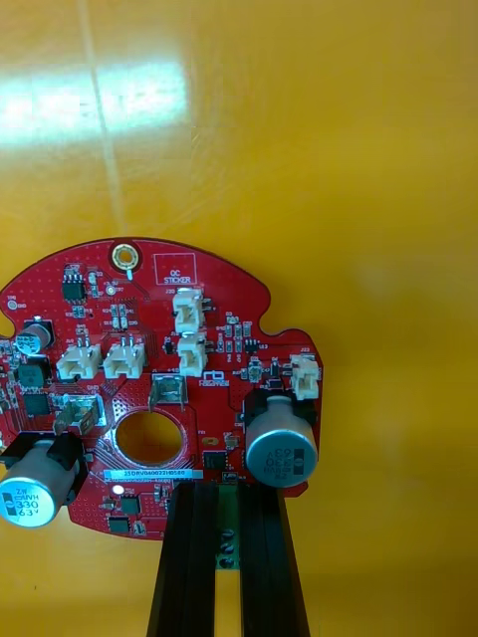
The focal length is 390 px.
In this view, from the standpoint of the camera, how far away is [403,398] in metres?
0.120

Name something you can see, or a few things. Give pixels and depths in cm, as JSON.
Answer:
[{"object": "round red circuit board", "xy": [149, 348], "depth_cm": 9.7}]

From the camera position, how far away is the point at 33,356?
0.098 m

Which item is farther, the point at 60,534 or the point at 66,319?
the point at 60,534

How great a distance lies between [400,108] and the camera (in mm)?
97

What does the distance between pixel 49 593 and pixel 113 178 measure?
14.9cm

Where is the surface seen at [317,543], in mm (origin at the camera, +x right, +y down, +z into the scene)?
(31, 83, 136)

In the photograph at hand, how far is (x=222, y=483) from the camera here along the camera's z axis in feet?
0.354

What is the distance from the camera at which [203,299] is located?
0.308 feet

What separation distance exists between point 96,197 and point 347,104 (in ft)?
0.225

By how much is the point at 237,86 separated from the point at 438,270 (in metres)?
0.073

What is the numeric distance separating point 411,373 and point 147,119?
0.339 ft

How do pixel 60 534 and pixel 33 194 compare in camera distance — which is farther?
pixel 60 534

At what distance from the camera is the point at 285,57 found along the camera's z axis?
9.4cm

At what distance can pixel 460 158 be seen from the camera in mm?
101

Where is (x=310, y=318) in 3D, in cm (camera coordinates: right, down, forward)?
(2.3, 0.3, 11.3)

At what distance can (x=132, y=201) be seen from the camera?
0.103 metres

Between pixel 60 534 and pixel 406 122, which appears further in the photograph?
pixel 60 534
